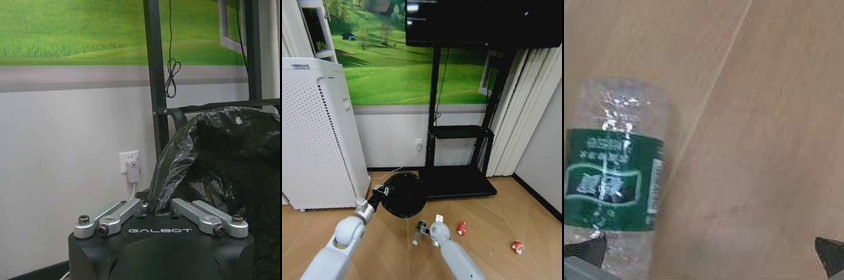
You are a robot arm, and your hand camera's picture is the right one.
Question: At what distance from the camera does the wood floor located at column 821, row 75 appear, in centimetres?
Answer: Maybe 30.4 centimeters.

Question: Is the camera more than 38 centimeters away from the point at column 616, row 173? Return a boolean.
Answer: false

Question: Please determine how far apart the point at column 617, row 242 and the wood floor located at column 821, row 75 are. [centimetres]
Answer: It's about 17.4 centimeters.

Question: farther from camera: the point at column 617, row 242 or the point at column 701, row 225?
Answer: Looks like the point at column 701, row 225.

Question: Is the point at column 735, row 138 less than 13 centimeters from the camera? Return a boolean.
Answer: false

Question: dist the point at column 616, row 173 to the point at column 735, row 138, in centimetres?
Answer: Approximately 9.5 centimeters.

Question: Work out whether the point at column 766, row 17 or the point at column 711, row 273 is the more distant one.
Answer: That's the point at column 766, row 17.

